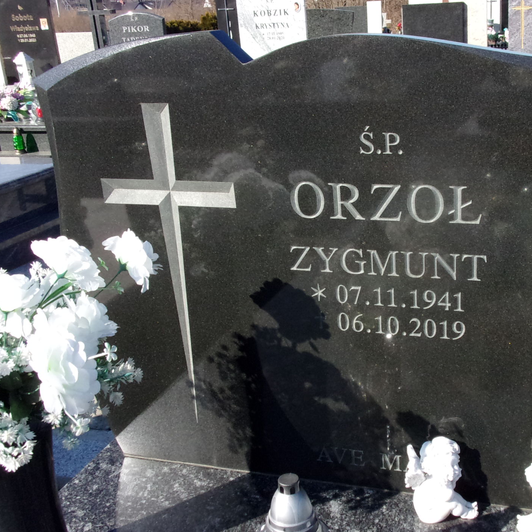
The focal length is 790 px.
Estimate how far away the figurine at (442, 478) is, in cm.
140.9
